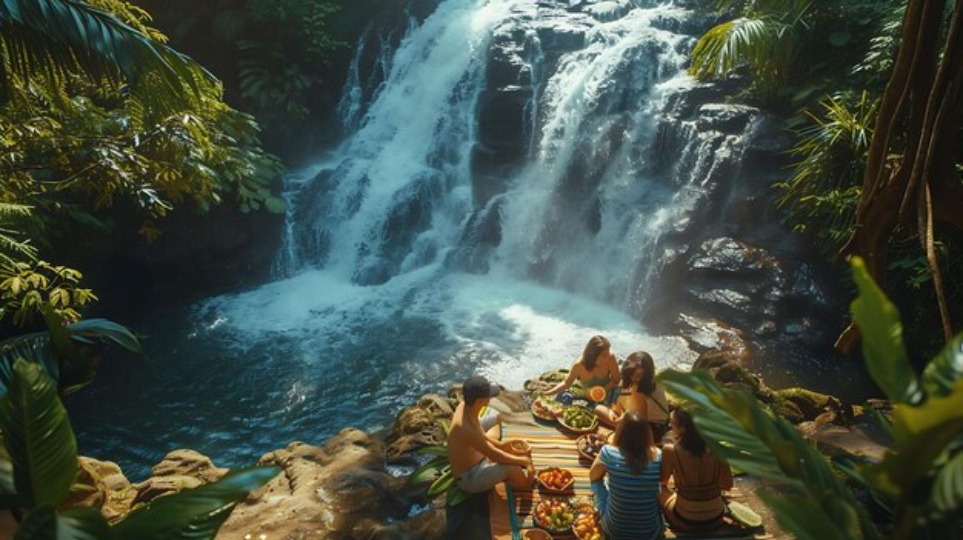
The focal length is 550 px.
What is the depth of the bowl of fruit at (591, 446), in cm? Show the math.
Opposite edges: (575, 442), (607, 442)
True size ≈ 28.2 cm
Apparent size = 607 − 575 = 32 px
Distance from the camera = focal length × true size ÷ apparent size = 550 × 28.2 ÷ 32 = 484.7 cm
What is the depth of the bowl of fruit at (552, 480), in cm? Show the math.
Opposite edges: (536, 480), (574, 480)
True size ≈ 30.4 cm
Apparent size = 574 − 536 = 38 px
Distance from the camera = focal length × true size ÷ apparent size = 550 × 30.4 ÷ 38 = 440.0 cm
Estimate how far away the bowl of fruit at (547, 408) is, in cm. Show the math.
Opposite edges: (531, 403), (560, 416)
True size ≈ 32.6 cm
Apparent size = √((560 − 531)² + (416 − 403)²) = 32 px
Distance from the camera = focal length × true size ÷ apparent size = 550 × 32.6 ÷ 32 = 560.3 cm
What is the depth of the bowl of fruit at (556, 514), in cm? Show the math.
Opposite edges: (533, 516), (574, 516)
True size ≈ 30.0 cm
Apparent size = 574 − 533 = 41 px
Distance from the camera = focal length × true size ÷ apparent size = 550 × 30.0 ÷ 41 = 402.4 cm
